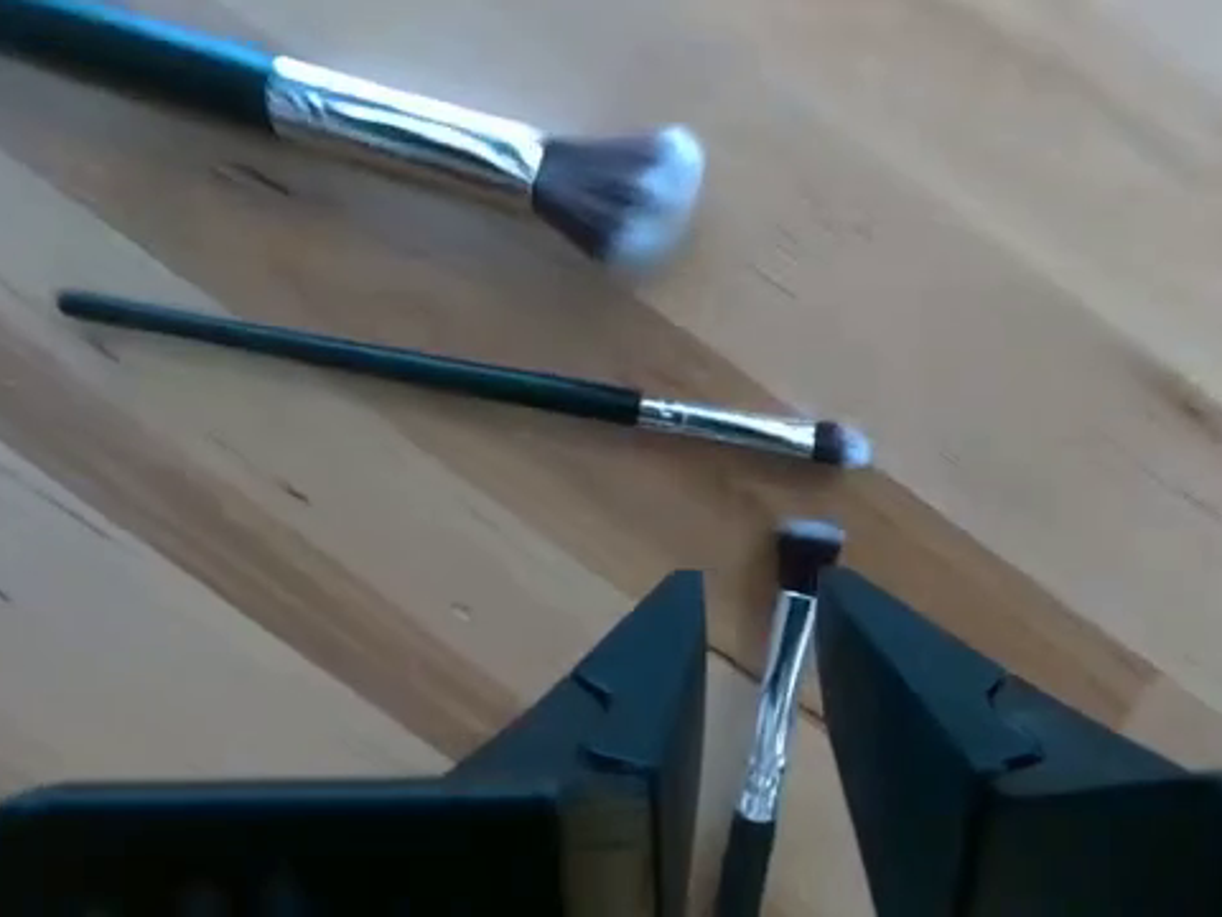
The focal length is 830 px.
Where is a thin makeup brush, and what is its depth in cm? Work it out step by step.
Location: (818, 441)
Opposite edges: (59, 296), (869, 450)
Size in pixels = sqrt((869 - 59)**2 + (450 - 296)**2) = 825 px
Physical size ~ 14.0 cm
Distance = focal length * physical size / size in pixels = 830 * 14.0 / 825 = 14.1 cm
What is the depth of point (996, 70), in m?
0.135
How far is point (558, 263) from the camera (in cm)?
13.8
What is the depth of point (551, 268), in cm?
13.8
